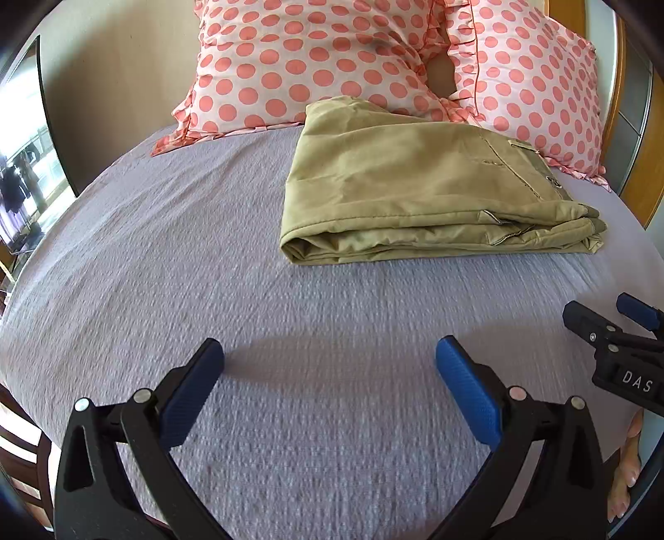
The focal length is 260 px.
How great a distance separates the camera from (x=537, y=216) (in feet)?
0.450

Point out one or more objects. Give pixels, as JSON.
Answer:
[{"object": "window", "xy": [21, 166]}]

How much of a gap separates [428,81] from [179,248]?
53.5 centimetres

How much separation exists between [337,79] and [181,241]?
301 millimetres

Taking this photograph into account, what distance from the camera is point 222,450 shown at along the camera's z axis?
81 mm

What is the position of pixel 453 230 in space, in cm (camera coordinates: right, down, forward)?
(7.0, -2.3, 13.2)

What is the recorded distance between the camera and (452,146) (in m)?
0.225

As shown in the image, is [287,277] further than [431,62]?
No

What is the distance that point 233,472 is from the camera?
0.075 m

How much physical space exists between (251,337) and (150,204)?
0.638 ft

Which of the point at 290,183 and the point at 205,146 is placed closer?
the point at 290,183

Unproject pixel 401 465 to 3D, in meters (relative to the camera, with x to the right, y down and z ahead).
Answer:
(0.028, 0.079, 0.078)

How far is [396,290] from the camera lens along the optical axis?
5.33 inches

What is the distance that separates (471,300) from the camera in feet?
0.426

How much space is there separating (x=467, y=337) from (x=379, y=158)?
15.3 cm

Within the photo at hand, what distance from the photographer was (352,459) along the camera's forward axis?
0.267ft

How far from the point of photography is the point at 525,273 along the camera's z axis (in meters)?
0.143
